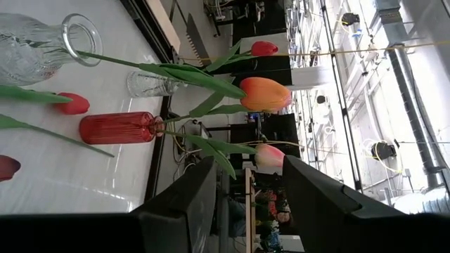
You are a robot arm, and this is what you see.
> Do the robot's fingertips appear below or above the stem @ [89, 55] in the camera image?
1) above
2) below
2) below
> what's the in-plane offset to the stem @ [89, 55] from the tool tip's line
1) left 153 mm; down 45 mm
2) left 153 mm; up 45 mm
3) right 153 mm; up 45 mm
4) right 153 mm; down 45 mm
2) left 153 mm; up 45 mm
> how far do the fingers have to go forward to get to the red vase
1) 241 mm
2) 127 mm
1) 241 mm
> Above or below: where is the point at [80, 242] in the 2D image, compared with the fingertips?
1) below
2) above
1) below
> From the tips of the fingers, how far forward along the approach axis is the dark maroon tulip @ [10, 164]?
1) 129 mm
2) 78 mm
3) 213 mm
1) 129 mm
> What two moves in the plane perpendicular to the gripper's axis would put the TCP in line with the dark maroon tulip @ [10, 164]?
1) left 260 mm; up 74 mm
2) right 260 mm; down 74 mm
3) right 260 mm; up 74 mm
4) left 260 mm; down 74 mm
4) left 260 mm; down 74 mm
